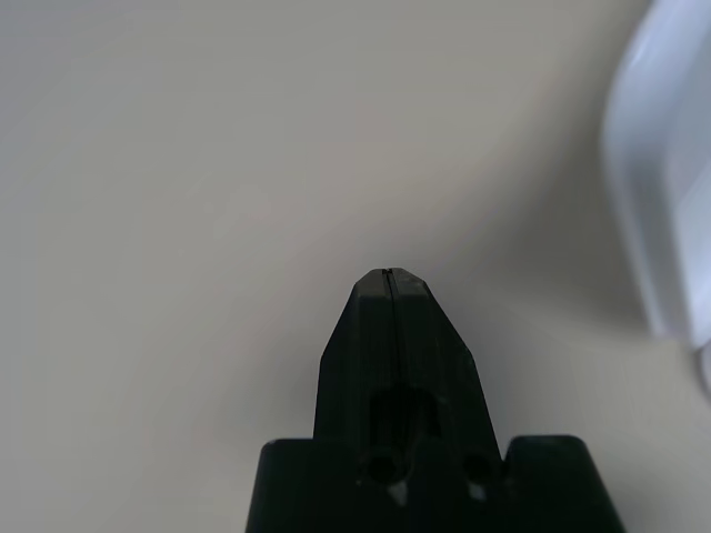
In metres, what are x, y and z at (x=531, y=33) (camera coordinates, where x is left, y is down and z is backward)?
(-0.066, -0.087, -0.162)

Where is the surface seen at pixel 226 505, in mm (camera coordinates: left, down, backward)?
(42, 78, -142)

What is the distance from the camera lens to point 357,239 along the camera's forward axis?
15.8cm

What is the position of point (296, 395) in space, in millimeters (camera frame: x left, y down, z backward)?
(20, 43, -147)

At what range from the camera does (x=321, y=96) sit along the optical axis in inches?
7.23

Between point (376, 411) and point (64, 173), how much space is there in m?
0.218

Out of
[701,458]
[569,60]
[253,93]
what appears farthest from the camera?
[253,93]

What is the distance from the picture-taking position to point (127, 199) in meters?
0.198

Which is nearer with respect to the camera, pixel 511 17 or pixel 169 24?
pixel 511 17

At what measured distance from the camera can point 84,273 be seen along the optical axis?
19.2cm

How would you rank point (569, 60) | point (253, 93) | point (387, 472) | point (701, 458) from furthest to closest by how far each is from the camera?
point (253, 93) → point (569, 60) → point (701, 458) → point (387, 472)

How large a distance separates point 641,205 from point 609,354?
4.6cm

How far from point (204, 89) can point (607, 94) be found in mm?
168

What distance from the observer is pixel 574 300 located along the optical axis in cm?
13.0

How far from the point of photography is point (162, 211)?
19.0 cm

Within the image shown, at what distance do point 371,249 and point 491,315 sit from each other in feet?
0.153

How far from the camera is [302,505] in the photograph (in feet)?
0.182

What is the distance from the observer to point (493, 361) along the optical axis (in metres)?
0.132

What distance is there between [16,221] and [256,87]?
5.42 inches

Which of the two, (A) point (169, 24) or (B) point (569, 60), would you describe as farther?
(A) point (169, 24)

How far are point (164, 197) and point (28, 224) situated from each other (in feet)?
0.261

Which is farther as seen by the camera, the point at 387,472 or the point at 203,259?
the point at 203,259

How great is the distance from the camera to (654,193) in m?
0.129
